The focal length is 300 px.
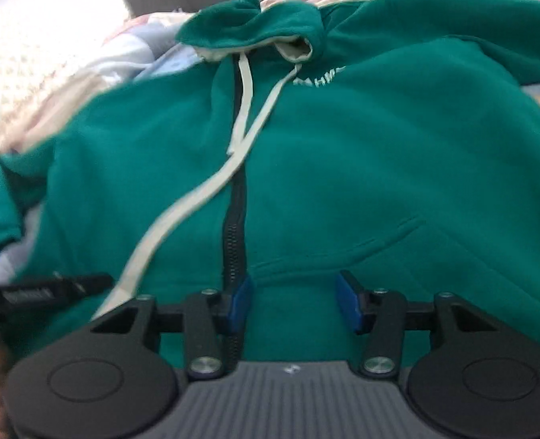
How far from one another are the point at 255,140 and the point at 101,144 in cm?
18.8

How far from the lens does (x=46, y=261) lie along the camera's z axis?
0.754 ft

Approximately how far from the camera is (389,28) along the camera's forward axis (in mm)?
280

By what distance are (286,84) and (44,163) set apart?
37.4cm

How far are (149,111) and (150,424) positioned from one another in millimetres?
382

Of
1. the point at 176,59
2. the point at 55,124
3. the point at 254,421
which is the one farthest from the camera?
the point at 176,59

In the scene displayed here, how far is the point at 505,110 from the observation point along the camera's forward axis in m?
0.14

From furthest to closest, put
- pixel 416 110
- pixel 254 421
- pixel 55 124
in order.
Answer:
pixel 55 124 → pixel 416 110 → pixel 254 421

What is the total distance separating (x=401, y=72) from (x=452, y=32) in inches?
4.79

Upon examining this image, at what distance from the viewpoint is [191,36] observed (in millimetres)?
395

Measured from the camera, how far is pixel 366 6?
28.6 centimetres

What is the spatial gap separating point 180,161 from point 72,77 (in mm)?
566

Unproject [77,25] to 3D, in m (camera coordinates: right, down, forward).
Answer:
(-0.782, -0.744, 0.789)

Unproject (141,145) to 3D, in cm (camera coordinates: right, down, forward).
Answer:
(-14.1, -7.9, 29.4)

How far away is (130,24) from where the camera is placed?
778 mm

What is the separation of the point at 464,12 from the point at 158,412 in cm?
38.6

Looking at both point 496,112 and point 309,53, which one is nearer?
point 496,112

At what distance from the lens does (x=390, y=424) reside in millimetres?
42

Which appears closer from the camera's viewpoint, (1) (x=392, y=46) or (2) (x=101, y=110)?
(1) (x=392, y=46)

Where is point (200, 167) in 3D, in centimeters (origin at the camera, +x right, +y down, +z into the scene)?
(-6.5, -4.8, 26.7)

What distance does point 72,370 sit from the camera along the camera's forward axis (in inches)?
1.92

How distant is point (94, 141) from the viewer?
0.990 ft

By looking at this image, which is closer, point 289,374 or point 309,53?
point 289,374
